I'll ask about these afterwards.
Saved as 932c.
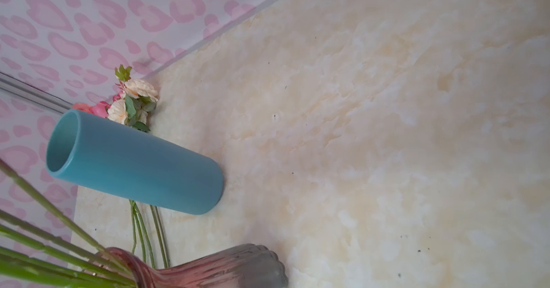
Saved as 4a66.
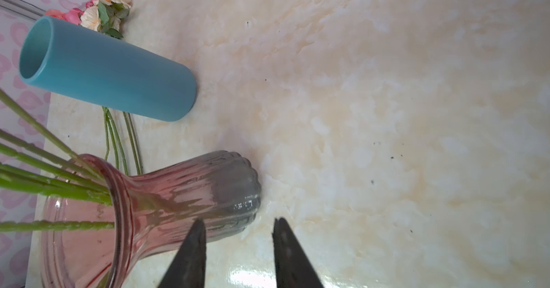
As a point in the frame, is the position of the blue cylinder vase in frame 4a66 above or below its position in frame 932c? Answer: Above
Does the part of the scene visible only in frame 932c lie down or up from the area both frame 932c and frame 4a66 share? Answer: Up
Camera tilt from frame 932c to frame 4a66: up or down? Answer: Down
